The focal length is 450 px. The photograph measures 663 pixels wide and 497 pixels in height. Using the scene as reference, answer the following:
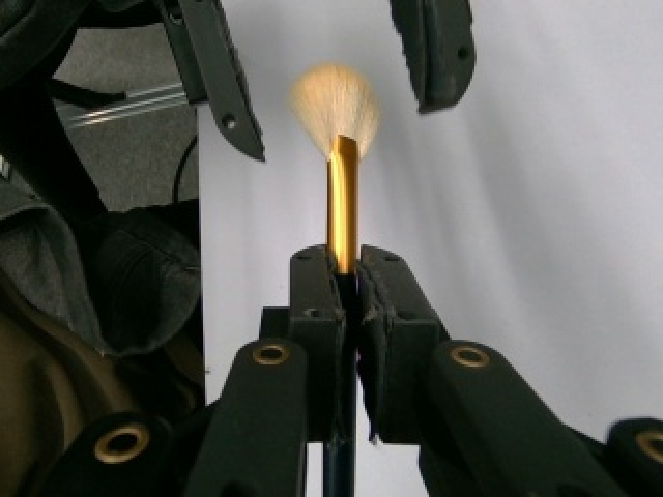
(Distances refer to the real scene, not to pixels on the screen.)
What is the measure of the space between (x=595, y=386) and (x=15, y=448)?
0.324 m

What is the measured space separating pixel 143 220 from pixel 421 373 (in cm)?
33.4

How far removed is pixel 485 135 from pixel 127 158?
0.978m

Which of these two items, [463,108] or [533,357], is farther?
[463,108]

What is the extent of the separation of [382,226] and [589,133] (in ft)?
0.419

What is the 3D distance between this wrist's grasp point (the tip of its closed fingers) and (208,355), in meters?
0.144

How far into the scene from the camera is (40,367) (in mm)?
282

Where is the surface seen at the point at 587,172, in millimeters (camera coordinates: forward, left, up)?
(252, -137, 41)

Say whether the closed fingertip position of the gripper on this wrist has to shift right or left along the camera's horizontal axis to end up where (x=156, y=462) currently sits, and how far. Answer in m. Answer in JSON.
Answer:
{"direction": "left", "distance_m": 0.020}

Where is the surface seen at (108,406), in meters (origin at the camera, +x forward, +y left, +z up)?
(0.301, 0.155, -0.110)

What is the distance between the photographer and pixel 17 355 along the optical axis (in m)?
0.275

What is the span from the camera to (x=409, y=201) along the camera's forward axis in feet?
0.842

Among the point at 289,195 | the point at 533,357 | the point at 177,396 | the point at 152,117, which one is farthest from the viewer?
the point at 152,117

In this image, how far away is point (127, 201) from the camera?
994 mm

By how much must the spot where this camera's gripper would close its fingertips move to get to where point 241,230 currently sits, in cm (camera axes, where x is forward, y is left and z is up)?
(14.8, 5.3, 1.7)

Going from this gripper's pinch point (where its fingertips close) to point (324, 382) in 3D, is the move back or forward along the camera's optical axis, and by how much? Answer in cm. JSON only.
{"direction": "back", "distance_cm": 3.7}

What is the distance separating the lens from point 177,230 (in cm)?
35.1

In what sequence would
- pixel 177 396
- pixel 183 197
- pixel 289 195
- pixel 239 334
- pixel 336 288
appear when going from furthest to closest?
pixel 183 197 > pixel 177 396 > pixel 289 195 > pixel 239 334 > pixel 336 288

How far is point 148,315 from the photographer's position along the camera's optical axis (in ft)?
1.015

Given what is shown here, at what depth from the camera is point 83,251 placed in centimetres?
33.6

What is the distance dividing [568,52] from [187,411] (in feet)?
1.192

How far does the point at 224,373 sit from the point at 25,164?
33.0cm

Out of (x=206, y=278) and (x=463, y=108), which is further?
(x=463, y=108)

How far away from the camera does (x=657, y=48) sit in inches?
11.07

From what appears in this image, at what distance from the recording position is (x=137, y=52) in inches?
45.39

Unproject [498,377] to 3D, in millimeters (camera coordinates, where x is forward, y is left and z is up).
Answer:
(65, -23, -18)

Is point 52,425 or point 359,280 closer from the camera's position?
point 359,280
